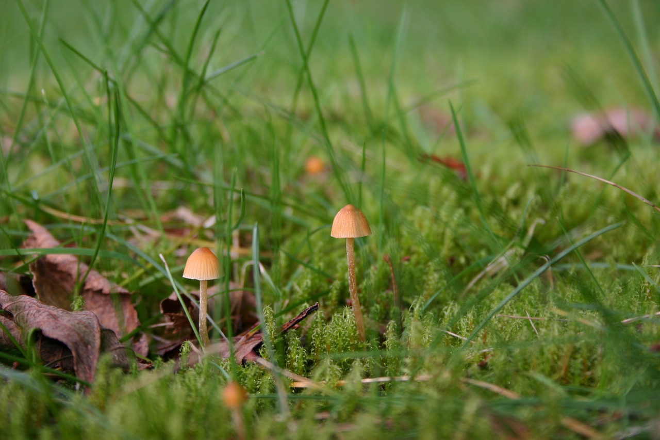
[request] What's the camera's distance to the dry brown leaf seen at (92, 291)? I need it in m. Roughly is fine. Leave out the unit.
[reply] 0.20
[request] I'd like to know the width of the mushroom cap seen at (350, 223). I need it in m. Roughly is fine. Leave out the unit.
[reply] 0.01
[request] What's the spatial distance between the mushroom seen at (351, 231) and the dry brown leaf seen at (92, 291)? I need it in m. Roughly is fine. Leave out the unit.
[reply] 0.09
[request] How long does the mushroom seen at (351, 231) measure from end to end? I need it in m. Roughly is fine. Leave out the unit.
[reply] 0.04
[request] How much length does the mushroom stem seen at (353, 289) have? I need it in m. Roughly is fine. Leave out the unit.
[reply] 0.03
